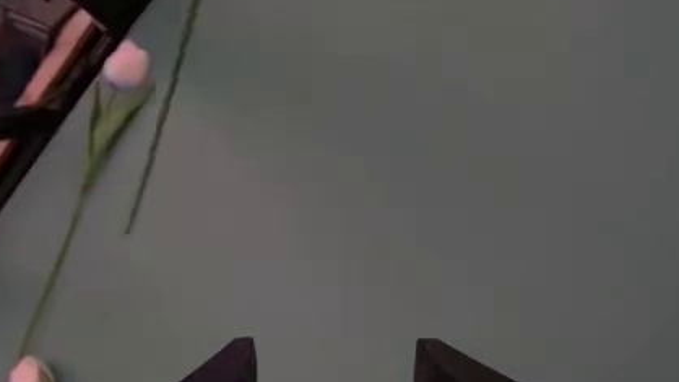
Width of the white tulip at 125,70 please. 3.7 centimetres.
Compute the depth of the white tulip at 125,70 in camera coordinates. 48.7 centimetres.
